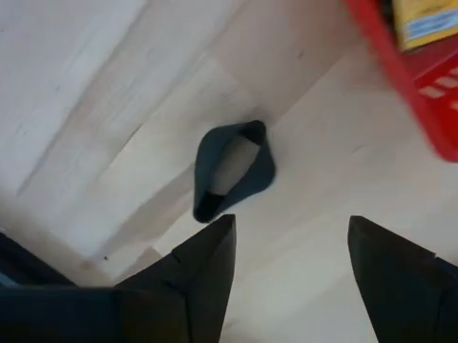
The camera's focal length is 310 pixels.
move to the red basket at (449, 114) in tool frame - 5.1 cm to the right, 4.0 cm up and 0.4 cm forward
